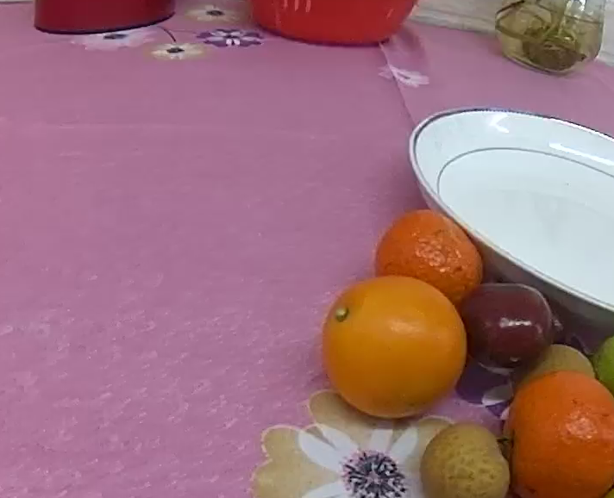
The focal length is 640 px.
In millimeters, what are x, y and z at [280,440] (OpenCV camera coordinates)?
(-9, 58, 192)

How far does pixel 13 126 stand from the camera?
0.358 meters

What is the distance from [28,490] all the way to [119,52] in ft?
1.267

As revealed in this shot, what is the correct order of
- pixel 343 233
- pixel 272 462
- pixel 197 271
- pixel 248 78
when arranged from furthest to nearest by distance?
pixel 248 78 → pixel 343 233 → pixel 197 271 → pixel 272 462

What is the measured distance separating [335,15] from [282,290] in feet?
1.080

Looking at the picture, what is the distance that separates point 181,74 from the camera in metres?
0.439

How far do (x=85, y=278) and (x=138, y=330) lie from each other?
0.039 m

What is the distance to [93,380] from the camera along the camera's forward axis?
0.204 m

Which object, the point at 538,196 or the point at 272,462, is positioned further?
the point at 538,196

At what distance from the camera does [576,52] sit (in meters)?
0.565

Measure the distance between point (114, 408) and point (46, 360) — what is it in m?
0.035

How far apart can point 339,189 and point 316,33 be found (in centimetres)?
25.0

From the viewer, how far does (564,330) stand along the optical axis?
22.0 cm

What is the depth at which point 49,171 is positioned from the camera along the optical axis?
1.029 ft

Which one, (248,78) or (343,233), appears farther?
(248,78)

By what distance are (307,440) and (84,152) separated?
0.218m

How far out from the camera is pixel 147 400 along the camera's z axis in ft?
0.655

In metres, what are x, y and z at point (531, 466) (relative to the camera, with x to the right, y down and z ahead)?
(0.061, 0.060, 0.162)

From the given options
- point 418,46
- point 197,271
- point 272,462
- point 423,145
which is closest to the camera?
point 272,462

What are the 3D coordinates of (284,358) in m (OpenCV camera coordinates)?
(-0.008, 0.038, 0.220)

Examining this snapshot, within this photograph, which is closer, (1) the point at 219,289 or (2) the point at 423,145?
(1) the point at 219,289

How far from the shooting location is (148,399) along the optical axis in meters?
0.200

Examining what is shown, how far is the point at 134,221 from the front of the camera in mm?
281
